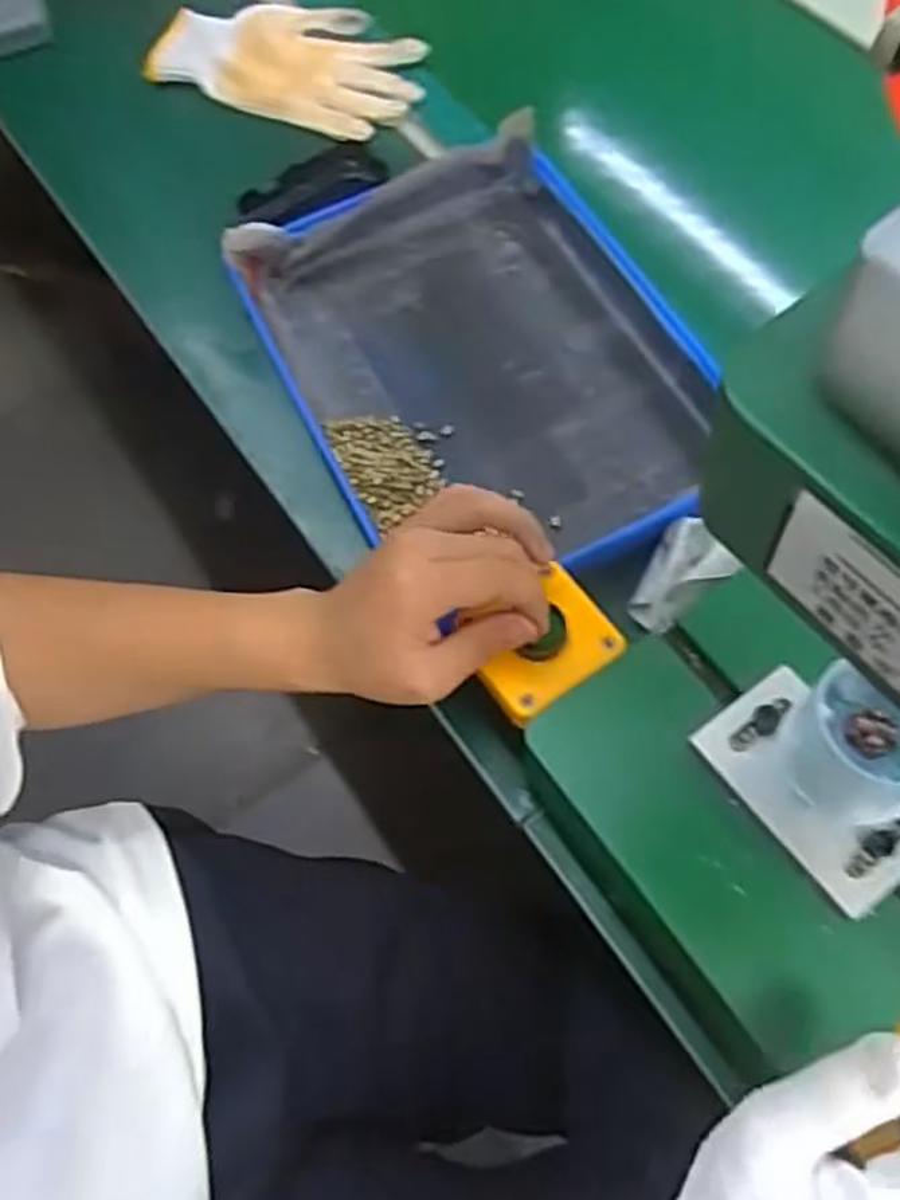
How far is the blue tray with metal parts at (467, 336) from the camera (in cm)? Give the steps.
Edges: (395, 177), (595, 563)
True size ≈ 27.5 cm
Size in the image = √((595 − 395)² + (563 − 177)²) = 435 px
Focal length ≈ 930 px
Depth = focal length × true size / size in the image = 930 × 27.5 / 435 = 58.8 cm
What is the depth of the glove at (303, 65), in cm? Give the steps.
Edges: (165, 27), (422, 99)
True size ≈ 21.5 cm
Size in the image = √((422 − 165)² + (99 − 27)²) = 267 px
Depth = focal length × true size / size in the image = 930 × 21.5 / 267 = 74.9 cm
